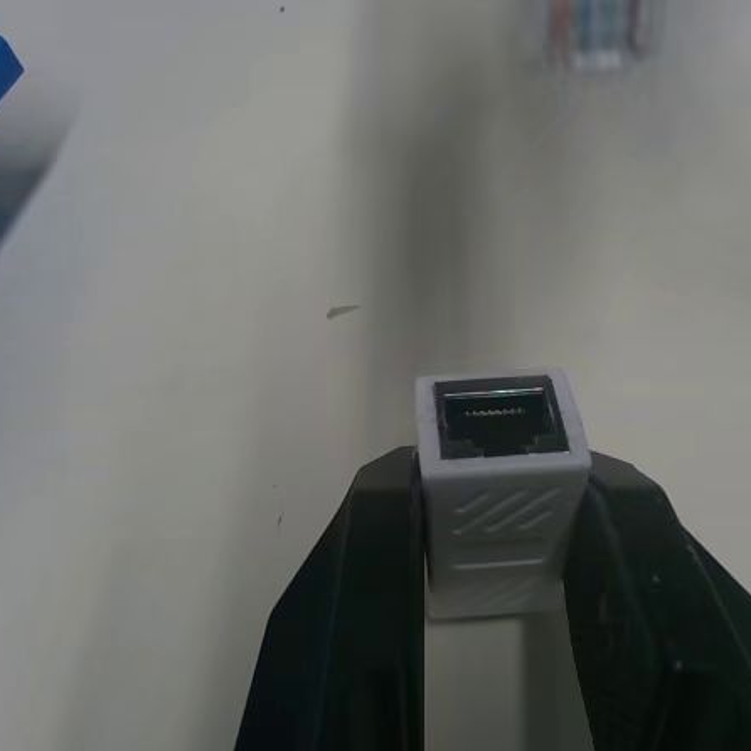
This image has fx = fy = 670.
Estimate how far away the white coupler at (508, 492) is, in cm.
8.4
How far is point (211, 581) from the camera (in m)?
0.110
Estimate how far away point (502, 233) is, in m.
0.155
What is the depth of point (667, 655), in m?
0.060
